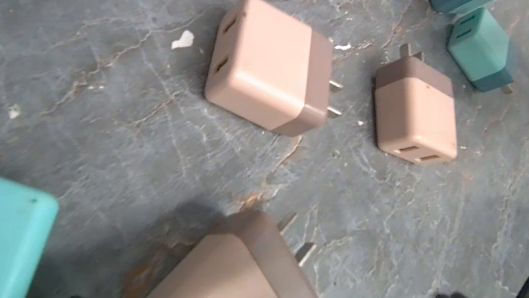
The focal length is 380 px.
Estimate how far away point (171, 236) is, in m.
0.131
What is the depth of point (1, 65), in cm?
11.6
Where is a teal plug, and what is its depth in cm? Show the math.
Pixel: (477, 43)
Edge pixels: (463, 71), (508, 38)
Apparent size = √((508 - 463)² + (71 - 38)²) = 56 px
Real size ≈ 4.1 cm
Distance from the camera = focal length · real size / apparent size = 380 · 4.1 / 56 = 27.8 cm
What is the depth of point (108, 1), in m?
0.142
